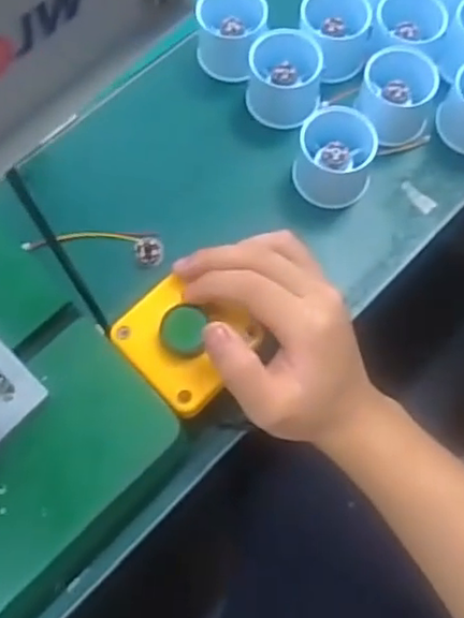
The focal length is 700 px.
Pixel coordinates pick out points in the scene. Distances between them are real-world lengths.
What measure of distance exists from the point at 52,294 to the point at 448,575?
0.275 m

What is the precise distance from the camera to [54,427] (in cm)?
38.8

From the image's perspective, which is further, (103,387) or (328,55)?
(328,55)

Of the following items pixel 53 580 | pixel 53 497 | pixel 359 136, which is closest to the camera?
pixel 53 497

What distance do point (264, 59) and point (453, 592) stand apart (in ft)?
1.225

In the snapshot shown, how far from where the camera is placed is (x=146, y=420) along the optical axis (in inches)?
15.27

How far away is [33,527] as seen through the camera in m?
0.371

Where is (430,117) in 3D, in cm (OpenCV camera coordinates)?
(15.0, -14.5, 50.9)

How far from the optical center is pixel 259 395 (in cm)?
37.9

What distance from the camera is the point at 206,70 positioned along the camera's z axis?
0.528 metres

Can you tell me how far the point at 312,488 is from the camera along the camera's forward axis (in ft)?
1.882

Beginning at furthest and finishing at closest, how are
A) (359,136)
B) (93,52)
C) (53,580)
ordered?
(359,136)
(53,580)
(93,52)

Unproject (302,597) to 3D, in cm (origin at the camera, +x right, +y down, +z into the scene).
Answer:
(5.5, 21.6, 56.2)

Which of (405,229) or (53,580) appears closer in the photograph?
(53,580)

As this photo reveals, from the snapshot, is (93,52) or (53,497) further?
(53,497)

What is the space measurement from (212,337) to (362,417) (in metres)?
0.110

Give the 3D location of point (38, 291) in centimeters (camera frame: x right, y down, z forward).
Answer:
(-11.2, -1.2, 41.8)

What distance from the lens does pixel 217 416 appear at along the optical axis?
434mm

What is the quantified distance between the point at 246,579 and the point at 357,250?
0.935 ft

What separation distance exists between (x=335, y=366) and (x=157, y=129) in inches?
9.31

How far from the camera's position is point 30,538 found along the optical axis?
0.369 metres

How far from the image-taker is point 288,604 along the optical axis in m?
0.568

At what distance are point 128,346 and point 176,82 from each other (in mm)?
235
